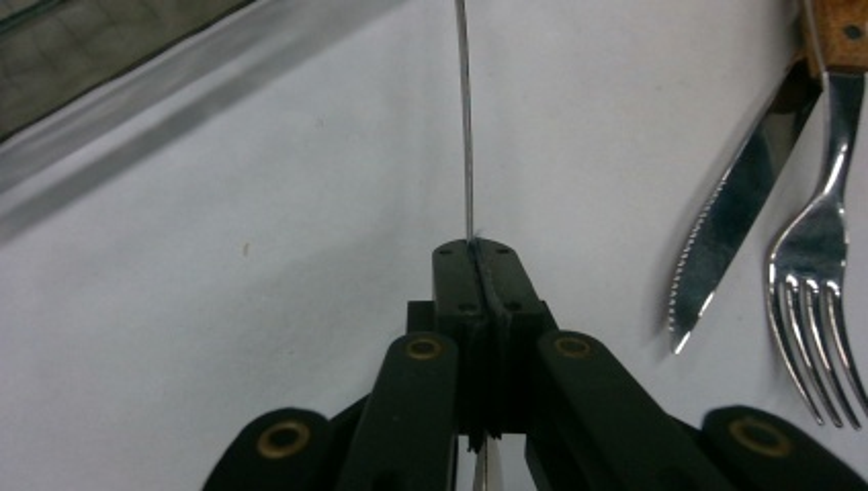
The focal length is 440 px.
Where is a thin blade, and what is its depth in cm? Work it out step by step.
Pixel: (735, 199)
Endpoints: (713, 192), (756, 216)
Size in pixels = sqrt((756 - 713)^2 + (216 - 192)^2) = 49 px
Real size ≈ 1.5 cm
Depth = focal length * real size / size in pixels = 440 * 1.5 / 49 = 13.5 cm
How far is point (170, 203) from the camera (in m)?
0.126
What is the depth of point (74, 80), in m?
0.119
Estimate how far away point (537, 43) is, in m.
0.145
